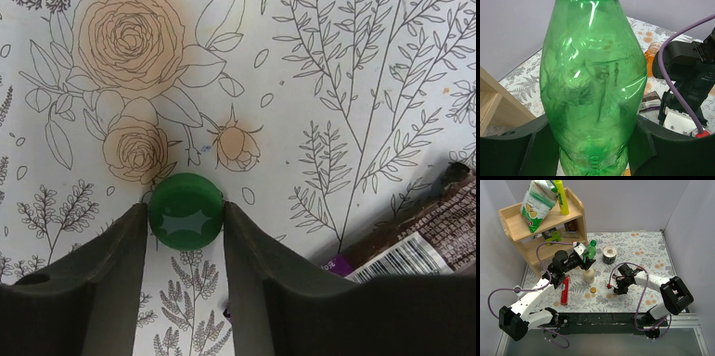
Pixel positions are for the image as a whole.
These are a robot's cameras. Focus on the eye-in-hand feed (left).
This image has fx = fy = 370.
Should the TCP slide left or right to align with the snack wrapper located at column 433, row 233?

right

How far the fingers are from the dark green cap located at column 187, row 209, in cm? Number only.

0.9

